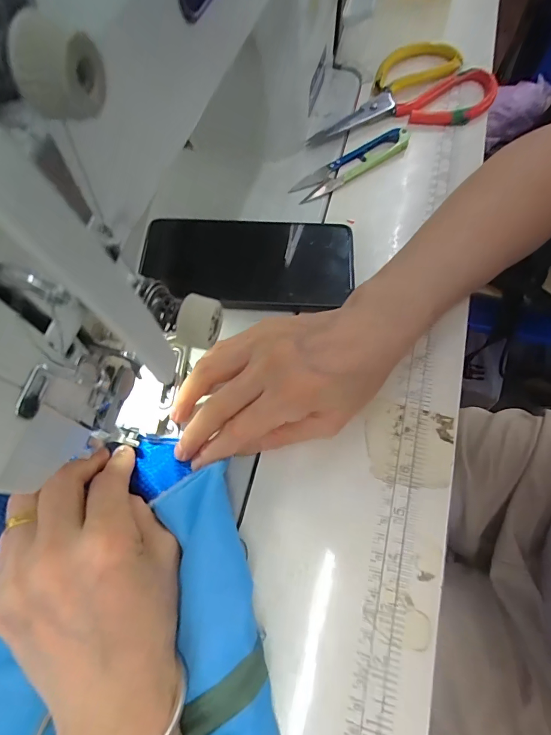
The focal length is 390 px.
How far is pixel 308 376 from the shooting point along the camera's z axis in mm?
211

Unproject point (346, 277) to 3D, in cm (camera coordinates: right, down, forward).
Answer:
(5.7, -7.2, 31.0)

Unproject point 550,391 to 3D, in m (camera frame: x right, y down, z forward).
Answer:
(0.602, 0.053, 0.845)

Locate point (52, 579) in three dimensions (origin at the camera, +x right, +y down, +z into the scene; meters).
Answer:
(-0.094, 0.089, 0.162)

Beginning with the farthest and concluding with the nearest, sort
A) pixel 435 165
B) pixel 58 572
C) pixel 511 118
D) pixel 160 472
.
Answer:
1. pixel 511 118
2. pixel 435 165
3. pixel 160 472
4. pixel 58 572

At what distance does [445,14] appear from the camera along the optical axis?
528mm

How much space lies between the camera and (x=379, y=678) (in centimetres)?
20.4

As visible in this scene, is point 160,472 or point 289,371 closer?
point 289,371

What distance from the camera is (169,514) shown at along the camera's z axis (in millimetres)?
215

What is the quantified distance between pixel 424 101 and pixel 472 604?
0.487 meters

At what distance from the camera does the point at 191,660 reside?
19.0 centimetres

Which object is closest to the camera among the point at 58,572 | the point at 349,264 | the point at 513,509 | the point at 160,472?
the point at 58,572

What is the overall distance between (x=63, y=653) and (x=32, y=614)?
0.070 feet

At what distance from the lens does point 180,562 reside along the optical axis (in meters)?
0.209

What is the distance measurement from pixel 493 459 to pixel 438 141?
12.51 inches

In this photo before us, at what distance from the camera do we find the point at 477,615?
36.4 cm

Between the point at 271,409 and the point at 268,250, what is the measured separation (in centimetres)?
15.7

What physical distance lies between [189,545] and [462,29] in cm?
79.2

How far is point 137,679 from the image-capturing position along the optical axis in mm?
168

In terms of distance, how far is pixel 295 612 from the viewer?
0.712 ft

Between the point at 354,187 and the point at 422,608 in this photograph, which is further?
the point at 354,187

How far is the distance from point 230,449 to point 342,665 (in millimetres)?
130

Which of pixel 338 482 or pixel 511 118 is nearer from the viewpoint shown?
pixel 338 482
